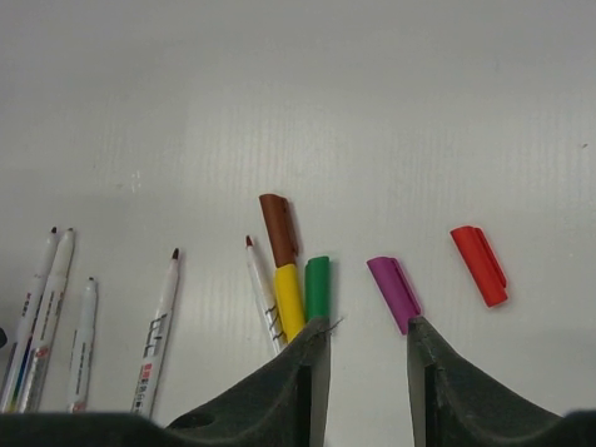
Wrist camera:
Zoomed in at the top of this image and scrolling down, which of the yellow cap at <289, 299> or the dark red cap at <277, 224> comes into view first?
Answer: The dark red cap
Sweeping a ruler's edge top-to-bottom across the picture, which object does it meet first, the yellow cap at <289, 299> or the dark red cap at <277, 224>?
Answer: The dark red cap
